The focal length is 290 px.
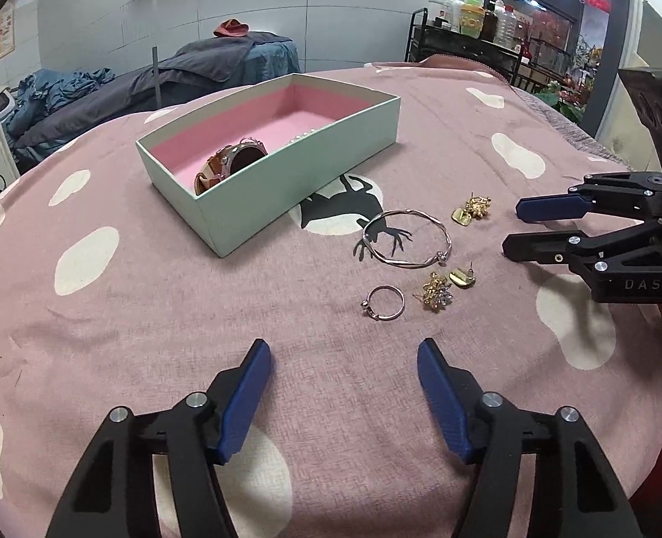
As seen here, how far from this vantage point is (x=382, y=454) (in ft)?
0.286

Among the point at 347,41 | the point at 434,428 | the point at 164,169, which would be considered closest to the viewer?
the point at 434,428

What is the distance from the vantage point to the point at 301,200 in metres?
0.202

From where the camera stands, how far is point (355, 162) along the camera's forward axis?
22.5 centimetres

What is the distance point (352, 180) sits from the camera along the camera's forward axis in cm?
21.6

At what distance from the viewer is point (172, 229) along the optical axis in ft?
0.599

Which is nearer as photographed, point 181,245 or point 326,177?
point 181,245

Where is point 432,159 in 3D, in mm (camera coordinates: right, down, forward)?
(90, -98, 231)

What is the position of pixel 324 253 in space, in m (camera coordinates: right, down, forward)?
(-0.004, -0.009, 0.169)

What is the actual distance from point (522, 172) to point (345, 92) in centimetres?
19.3

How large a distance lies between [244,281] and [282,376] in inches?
2.44

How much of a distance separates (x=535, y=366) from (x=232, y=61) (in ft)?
3.070

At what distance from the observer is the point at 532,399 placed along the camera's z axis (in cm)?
9.4

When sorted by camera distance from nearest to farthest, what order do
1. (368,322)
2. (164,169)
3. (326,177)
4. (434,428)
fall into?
(434,428), (368,322), (164,169), (326,177)

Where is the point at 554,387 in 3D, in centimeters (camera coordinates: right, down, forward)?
(10.4, 5.6, 9.5)

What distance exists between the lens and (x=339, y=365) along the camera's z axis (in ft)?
0.396

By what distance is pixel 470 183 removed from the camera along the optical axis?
206 mm

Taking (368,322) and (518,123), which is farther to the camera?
(518,123)

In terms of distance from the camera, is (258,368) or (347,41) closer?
(258,368)

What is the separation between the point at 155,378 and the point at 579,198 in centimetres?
27.2

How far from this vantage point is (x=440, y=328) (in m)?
0.131

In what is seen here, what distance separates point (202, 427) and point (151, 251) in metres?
0.144

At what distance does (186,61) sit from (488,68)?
808 millimetres
